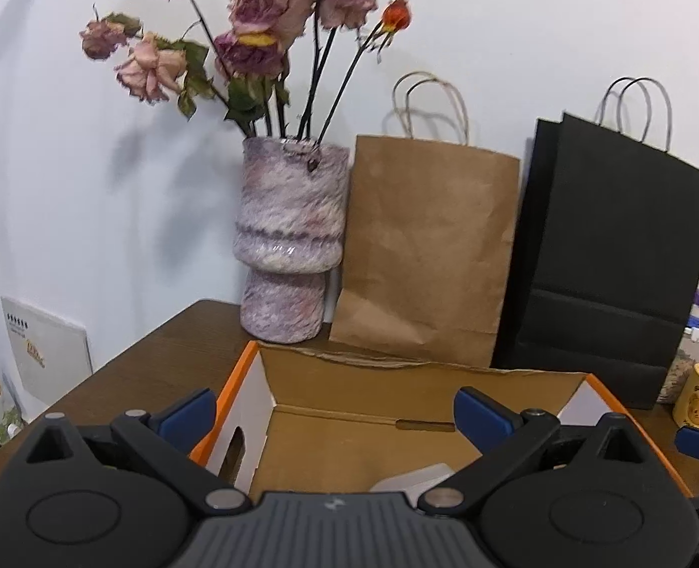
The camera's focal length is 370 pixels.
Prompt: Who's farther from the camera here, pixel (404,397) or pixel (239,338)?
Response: pixel (239,338)

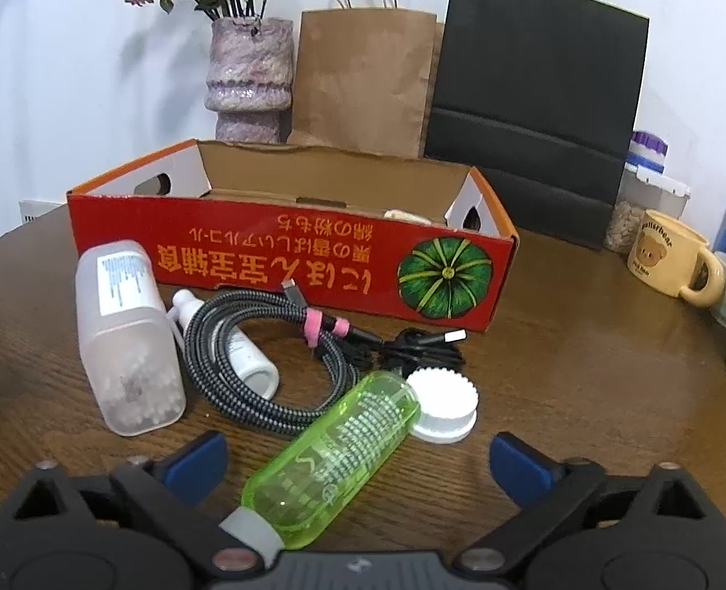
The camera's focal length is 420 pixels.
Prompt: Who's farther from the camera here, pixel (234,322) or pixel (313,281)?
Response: pixel (313,281)

